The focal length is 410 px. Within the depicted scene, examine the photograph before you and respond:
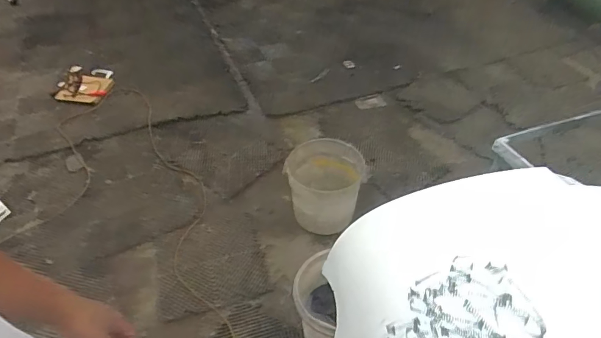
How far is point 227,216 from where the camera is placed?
1.808 metres

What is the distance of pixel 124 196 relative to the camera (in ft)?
6.326

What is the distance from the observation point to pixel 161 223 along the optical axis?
5.996 feet

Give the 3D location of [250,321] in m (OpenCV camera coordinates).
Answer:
(-0.180, 0.558, 1.493)

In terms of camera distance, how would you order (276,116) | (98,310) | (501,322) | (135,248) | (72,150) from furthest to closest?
1. (276,116)
2. (72,150)
3. (135,248)
4. (98,310)
5. (501,322)

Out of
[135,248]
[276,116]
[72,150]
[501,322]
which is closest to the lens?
[501,322]

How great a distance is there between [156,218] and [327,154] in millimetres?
807

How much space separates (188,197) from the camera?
1.916m

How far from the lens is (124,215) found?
186.1cm

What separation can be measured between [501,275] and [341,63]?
2360 mm

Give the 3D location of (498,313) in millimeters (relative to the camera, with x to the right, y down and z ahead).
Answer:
(230, 168, 457)

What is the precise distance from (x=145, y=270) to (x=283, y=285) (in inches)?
21.96

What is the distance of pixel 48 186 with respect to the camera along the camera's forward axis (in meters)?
1.952

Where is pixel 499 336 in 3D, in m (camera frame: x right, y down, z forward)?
(0.225, 0.189, 0.445)

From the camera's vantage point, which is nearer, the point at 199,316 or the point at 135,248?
the point at 199,316

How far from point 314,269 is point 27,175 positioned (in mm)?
1535

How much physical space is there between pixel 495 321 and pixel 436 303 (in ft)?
0.230

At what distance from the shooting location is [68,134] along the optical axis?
2213mm

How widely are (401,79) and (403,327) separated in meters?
2.270

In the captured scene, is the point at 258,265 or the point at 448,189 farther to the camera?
the point at 258,265

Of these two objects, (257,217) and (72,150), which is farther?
(72,150)

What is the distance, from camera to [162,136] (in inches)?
86.95

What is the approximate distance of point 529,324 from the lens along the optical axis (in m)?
0.438
